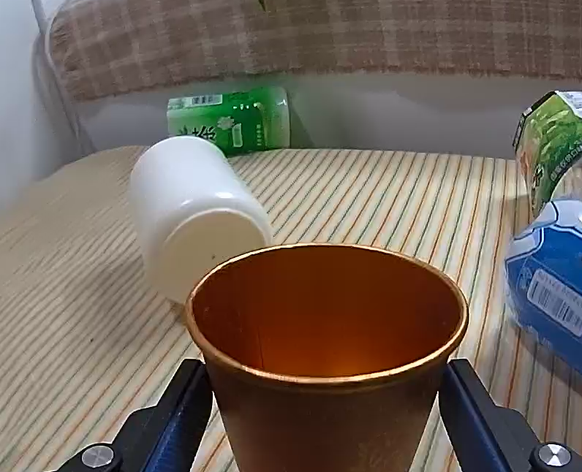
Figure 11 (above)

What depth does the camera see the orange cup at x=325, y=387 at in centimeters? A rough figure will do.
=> 8 centimeters
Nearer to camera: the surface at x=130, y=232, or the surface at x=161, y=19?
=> the surface at x=130, y=232
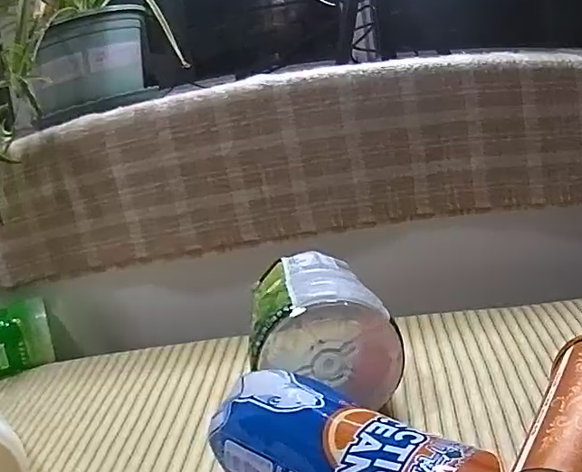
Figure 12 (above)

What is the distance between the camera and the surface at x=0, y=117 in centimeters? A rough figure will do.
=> 43 centimeters
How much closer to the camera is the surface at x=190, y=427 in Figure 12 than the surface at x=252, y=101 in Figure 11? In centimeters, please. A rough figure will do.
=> 7 centimeters
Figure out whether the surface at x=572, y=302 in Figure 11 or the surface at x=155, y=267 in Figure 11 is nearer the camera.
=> the surface at x=572, y=302 in Figure 11
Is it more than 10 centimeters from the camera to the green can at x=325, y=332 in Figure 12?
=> yes
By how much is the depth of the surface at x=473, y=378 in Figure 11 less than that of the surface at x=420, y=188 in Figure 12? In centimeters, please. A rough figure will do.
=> 34 centimeters
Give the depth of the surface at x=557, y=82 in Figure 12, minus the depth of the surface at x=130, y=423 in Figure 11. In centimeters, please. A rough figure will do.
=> 31 centimeters
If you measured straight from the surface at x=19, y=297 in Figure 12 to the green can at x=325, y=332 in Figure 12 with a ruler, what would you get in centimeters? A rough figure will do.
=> 35 centimeters
